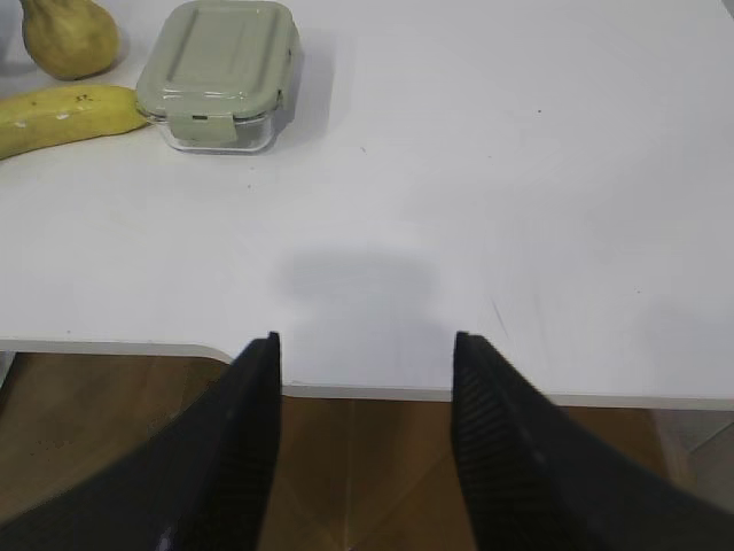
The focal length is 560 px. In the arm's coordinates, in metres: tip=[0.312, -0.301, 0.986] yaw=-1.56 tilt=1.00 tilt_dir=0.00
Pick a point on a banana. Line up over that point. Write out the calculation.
Banana: at (63, 117)
Going straight down, the gripper lands at: (356, 515)
Gap right in the picture ≈ -0.217 m
Gap up in the picture ≈ 0.276 m
Picture right, in the arm's axes = (cos(yaw), sin(yaw)) = (cos(-1.56), sin(-1.56)) = (0.011, -1.000)
Picture up, in the arm's axes = (-sin(yaw), cos(yaw)) = (1.000, 0.011)
Move = gap right × picture right + gap up × picture up = -0.217 × (0.011, -1.000) + 0.276 × (1.000, 0.011) = (0.274, 0.220) m
Target = tip + move = (0.312, -0.301) + (0.274, 0.220) = (0.586, -0.081) m
Length of the move = √(0.274² + 0.220²) = 0.351 m
Lined up already (within 0.02 m)? 0.351 ≥ 0.02, so no
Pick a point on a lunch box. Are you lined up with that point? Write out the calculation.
Lunch box: at (219, 70)
Going straight down, the gripper lands at: (356, 515)
Gap right in the picture ≈ -0.093 m
Gap up in the picture ≈ 0.278 m
Picture right, in the arm's axes = (cos(yaw), sin(yaw)) = (cos(-1.56), sin(-1.56)) = (0.011, -1.000)
Picture up, in the arm's axes = (-sin(yaw), cos(yaw)) = (1.000, 0.011)
Move = gap right × picture right + gap up × picture up = -0.093 × (0.011, -1.000) + 0.278 × (1.000, 0.011) = (0.277, 0.096) m
Target = tip + move = (0.312, -0.301) + (0.277, 0.096) = (0.589, -0.205) m
Length of the move = √(0.277² + 0.096²) = 0.293 m
Lined up (within 0.02 m)? 0.293 ≥ 0.02, so no
